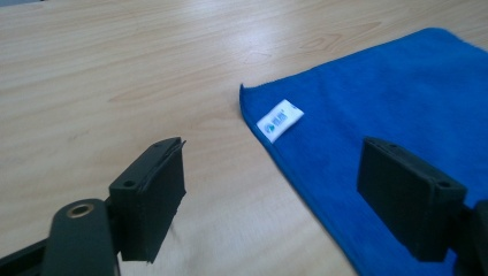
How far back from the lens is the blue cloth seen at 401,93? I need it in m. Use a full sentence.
The blue cloth seen at 401,93 has a depth from the camera of 0.237 metres.
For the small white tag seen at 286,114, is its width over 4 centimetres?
No.
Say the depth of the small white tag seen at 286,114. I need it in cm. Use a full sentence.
From the viewpoint of this photo, the small white tag seen at 286,114 is 20.2 centimetres away.
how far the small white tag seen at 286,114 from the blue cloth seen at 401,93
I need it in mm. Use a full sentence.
The 3D distance between the small white tag seen at 286,114 and the blue cloth seen at 401,93 comes to 123 millimetres.
